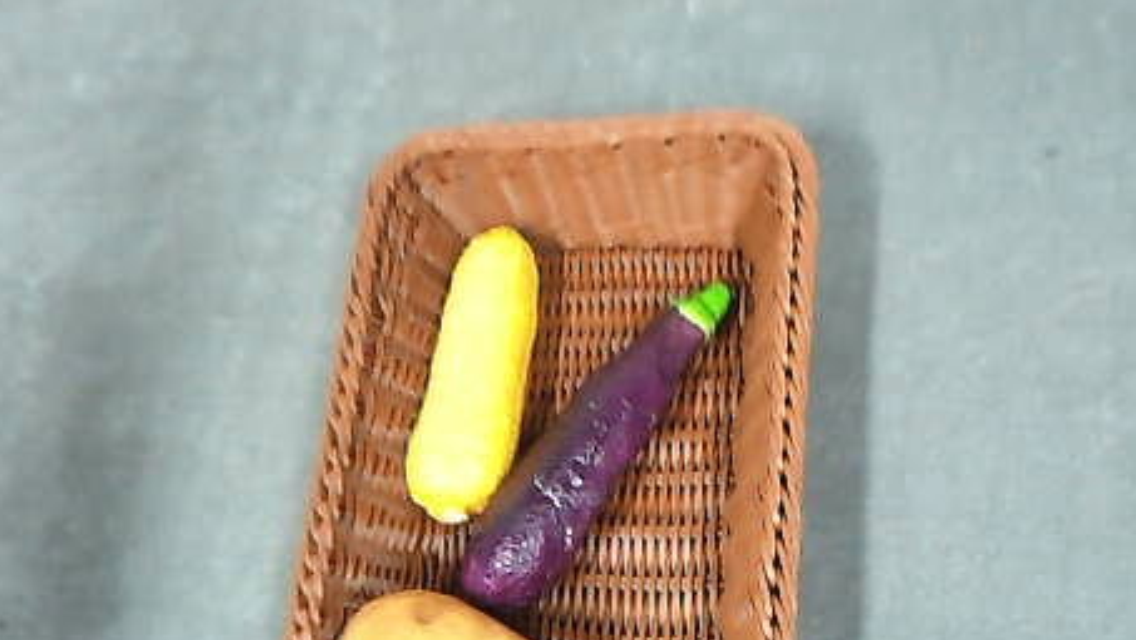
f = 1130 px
Q: If the camera pans right, does the basket at (771, 375) leave the frame later or earlier than whatever is at the centre right now? Format: JSON
A: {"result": "later"}
Q: Starting from the middle of the photo, should the arm slide right or left to avoid the basket at (771, 375)? Format: JSON
A: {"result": "left"}
